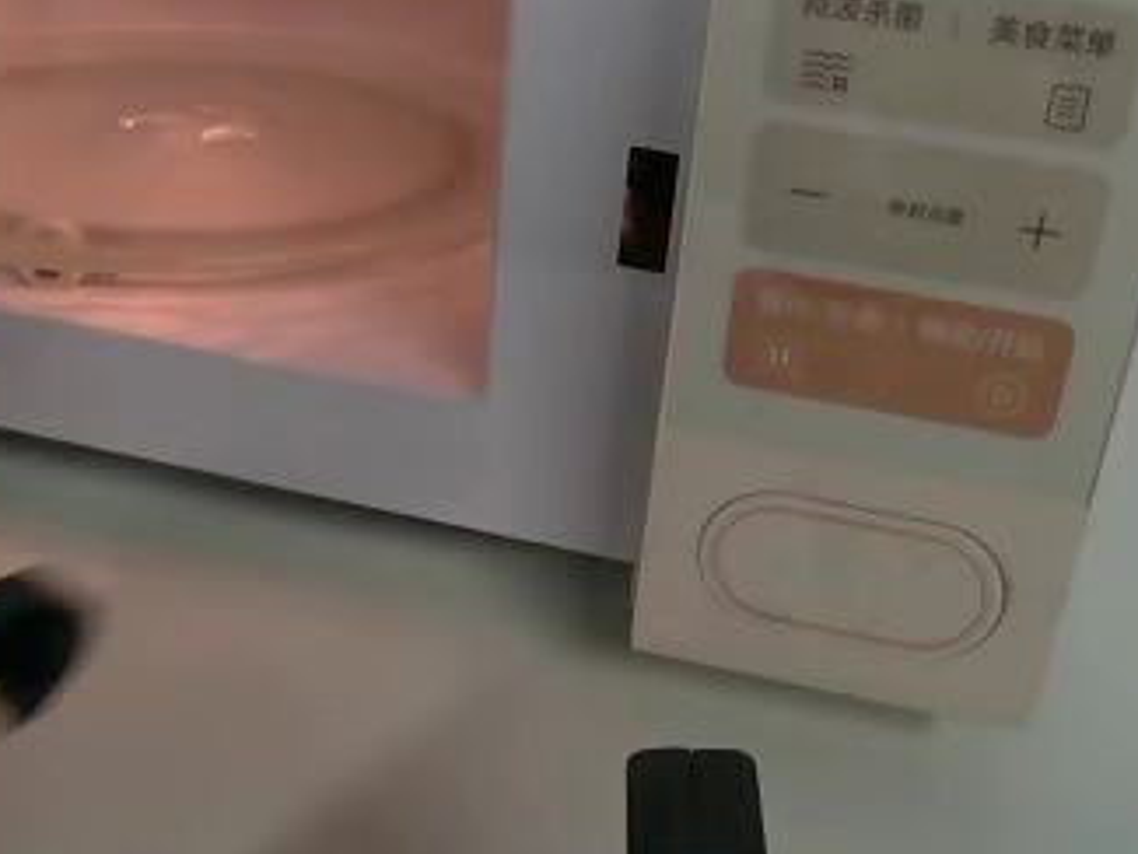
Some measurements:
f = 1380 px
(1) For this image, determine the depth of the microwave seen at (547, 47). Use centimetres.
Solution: about 24 cm
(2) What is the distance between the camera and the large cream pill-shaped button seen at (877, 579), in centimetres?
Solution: about 26 cm
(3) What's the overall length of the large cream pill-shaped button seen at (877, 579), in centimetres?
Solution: about 6 cm
